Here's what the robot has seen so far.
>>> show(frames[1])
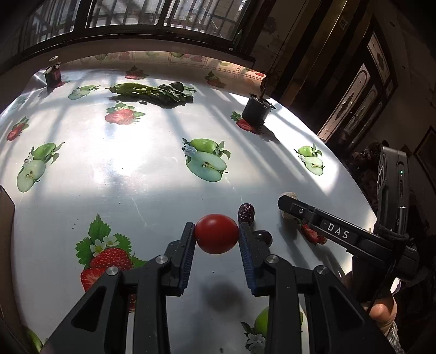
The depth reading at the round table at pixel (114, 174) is 0.17 meters.
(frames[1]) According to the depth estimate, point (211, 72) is 0.49 meters from the camera.
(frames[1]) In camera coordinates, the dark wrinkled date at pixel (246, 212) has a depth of 0.18 meters.
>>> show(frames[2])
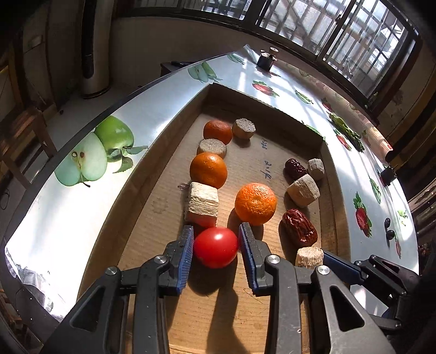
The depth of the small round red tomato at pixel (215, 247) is 0.10 meters.
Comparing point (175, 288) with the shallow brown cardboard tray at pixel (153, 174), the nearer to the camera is point (175, 288).
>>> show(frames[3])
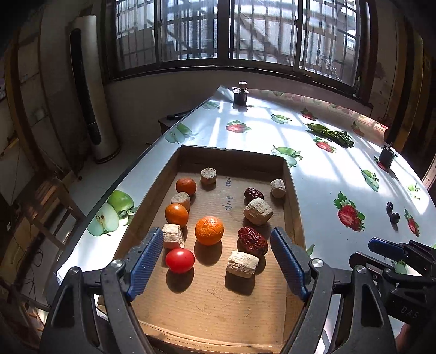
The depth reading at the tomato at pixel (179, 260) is 0.16 meters.
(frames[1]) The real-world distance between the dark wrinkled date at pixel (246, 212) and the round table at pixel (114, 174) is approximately 0.16 meters.
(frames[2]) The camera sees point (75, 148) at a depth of 0.11 meters.
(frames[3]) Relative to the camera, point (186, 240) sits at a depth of 0.21 meters.
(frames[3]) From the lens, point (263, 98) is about 0.65 meters away.
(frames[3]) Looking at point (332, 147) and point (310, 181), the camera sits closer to point (310, 181).
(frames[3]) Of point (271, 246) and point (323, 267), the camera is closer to point (323, 267).
